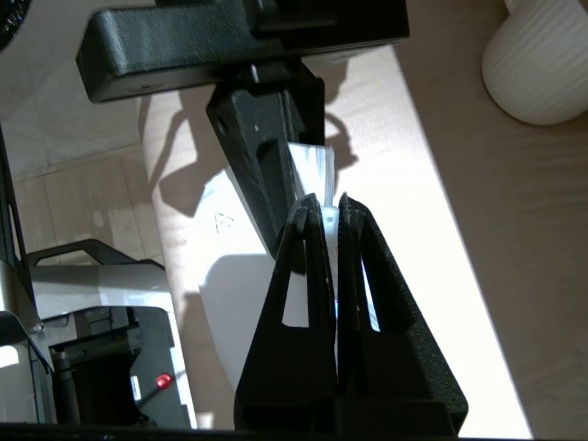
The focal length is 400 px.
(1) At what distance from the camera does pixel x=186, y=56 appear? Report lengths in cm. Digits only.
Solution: 13.7
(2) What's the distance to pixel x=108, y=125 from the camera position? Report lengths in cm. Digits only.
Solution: 115.3
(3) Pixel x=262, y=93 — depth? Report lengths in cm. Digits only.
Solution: 16.2
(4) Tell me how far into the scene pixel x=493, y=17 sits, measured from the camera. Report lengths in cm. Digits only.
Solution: 33.2
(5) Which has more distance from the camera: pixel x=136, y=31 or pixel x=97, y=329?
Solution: pixel x=97, y=329
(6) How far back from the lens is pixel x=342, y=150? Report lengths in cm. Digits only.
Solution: 29.4
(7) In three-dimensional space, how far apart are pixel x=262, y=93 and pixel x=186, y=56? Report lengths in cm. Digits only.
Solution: 3.6
